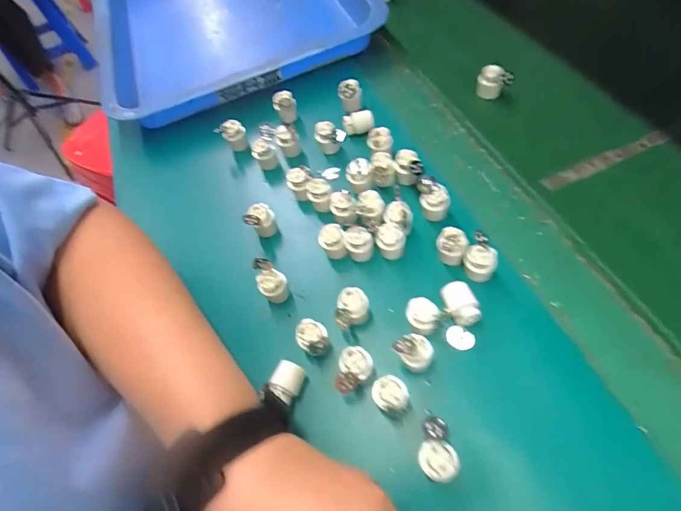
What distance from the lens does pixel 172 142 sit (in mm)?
470

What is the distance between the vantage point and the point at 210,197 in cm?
47.1

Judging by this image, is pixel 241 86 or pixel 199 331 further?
pixel 241 86

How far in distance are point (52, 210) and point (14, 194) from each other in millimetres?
21

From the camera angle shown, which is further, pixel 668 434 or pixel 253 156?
pixel 253 156

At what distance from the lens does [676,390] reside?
0.248m

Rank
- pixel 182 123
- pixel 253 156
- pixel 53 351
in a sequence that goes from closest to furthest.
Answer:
pixel 53 351, pixel 253 156, pixel 182 123

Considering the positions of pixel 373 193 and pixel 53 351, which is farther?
pixel 373 193

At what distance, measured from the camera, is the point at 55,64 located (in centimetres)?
185.5

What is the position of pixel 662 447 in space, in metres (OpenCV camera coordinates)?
(0.193, 0.115, 0.240)

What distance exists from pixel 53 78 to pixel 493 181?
2.241m

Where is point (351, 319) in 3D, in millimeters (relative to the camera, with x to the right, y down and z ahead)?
(8, 47, 292)

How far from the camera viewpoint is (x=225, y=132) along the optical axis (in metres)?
0.409

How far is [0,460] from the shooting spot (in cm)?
16.0

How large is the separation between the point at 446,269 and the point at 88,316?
0.844ft

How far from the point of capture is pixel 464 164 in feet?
1.213

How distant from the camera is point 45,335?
230mm

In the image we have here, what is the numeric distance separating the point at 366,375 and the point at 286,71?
0.371 m

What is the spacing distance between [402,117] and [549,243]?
0.203 meters

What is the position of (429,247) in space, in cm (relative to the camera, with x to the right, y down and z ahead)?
(7.3, -0.6, 33.0)

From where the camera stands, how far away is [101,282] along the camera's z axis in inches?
10.23

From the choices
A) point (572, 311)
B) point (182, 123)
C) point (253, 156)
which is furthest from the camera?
point (182, 123)

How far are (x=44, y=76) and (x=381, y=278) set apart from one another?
223.6 centimetres
